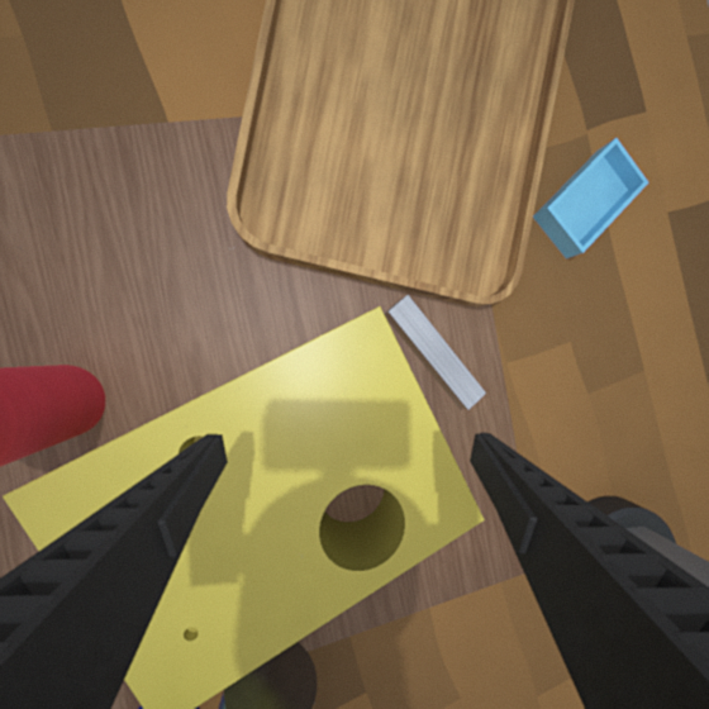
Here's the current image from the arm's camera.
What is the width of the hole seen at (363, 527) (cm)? 4.7 centimeters.
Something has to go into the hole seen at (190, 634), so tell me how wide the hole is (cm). 0.7 centimeters.
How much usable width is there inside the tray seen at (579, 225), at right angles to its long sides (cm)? 3.6 centimeters.
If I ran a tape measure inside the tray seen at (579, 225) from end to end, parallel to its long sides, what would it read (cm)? 7.2 centimeters.
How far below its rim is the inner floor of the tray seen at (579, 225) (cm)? 1.1 centimeters.
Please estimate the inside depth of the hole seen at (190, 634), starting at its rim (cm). 0.4 centimeters.
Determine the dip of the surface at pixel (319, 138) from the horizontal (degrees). 0 degrees.
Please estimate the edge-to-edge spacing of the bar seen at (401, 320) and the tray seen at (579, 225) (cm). 11.9 centimeters.
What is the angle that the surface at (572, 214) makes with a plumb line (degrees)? 90 degrees.
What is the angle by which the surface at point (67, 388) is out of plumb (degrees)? 1 degree.
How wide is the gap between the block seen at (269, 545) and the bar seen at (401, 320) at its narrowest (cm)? 1.2 centimeters.
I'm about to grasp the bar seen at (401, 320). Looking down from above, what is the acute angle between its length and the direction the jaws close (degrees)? 49 degrees.
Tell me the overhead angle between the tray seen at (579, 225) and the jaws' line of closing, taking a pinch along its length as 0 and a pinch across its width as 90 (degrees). 45 degrees.
